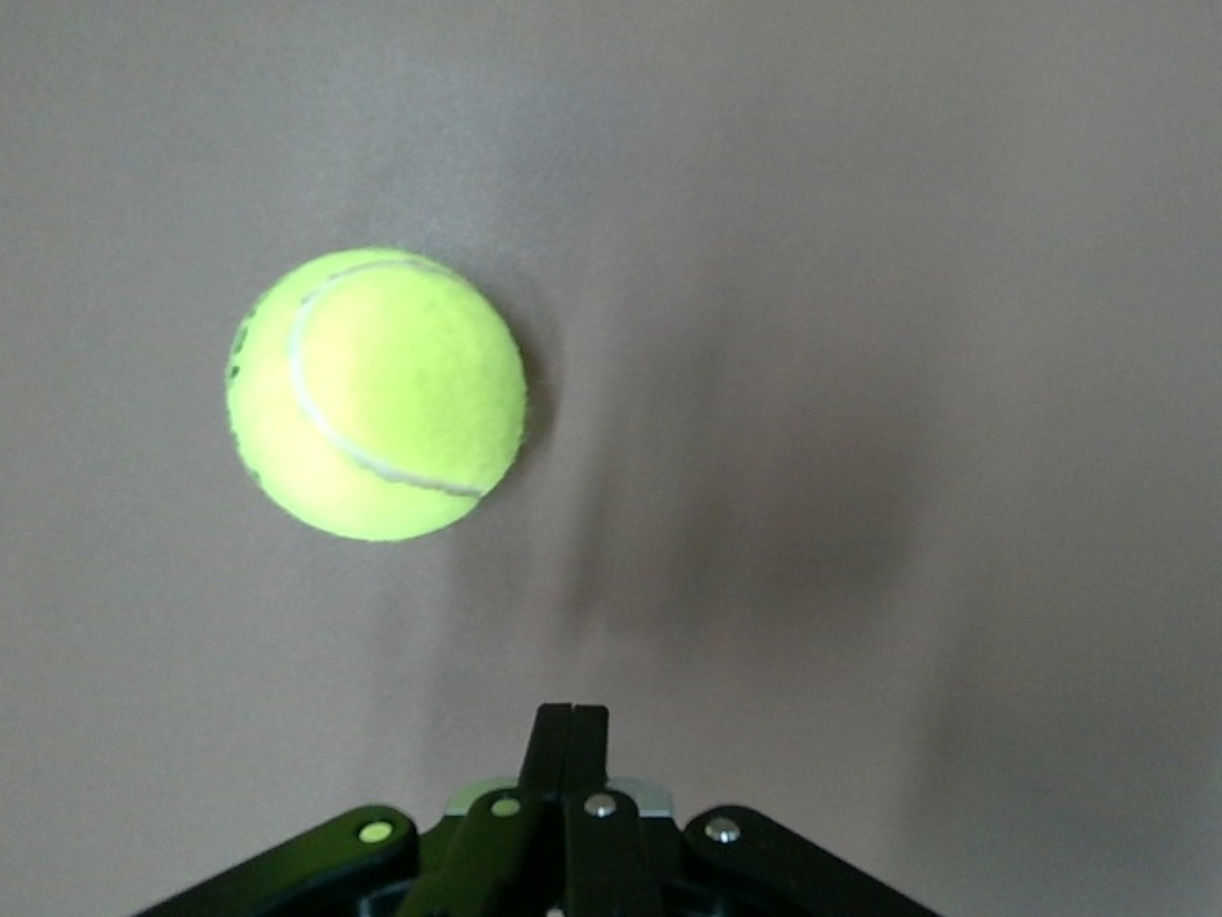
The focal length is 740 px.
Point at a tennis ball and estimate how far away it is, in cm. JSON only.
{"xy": [375, 386], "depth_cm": 15.0}
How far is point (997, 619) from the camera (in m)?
0.22
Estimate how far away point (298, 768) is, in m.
0.21
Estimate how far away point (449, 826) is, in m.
0.12
